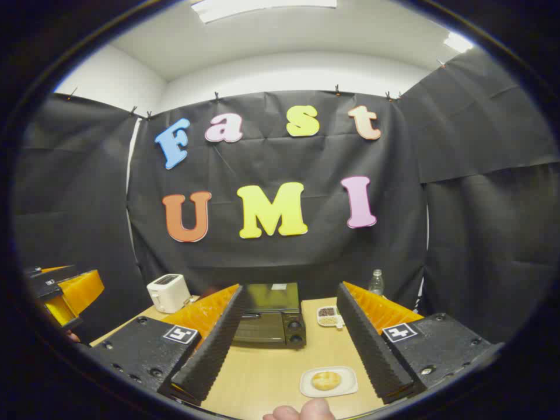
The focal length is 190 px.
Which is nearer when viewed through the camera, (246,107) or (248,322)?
(248,322)

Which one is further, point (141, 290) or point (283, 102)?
point (283, 102)

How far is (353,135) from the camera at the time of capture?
1.007m

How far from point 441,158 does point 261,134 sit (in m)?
1.081

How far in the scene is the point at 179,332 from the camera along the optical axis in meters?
0.064

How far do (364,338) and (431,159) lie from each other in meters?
1.218

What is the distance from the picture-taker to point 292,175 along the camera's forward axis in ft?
3.307

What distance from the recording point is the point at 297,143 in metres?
1.014

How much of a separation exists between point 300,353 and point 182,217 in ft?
3.008

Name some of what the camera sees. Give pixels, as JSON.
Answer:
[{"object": "bread roll", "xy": [326, 380]}]

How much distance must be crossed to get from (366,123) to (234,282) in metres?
1.360

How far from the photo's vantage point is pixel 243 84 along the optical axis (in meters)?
1.107

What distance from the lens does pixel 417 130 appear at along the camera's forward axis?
35.00 inches

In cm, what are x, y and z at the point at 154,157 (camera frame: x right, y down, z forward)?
(-75.9, -36.2, 90.0)

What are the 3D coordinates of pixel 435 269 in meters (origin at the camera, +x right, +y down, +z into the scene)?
(0.905, 0.394, 0.759)

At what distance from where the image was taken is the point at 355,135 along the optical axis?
1007mm

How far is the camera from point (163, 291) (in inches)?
24.00
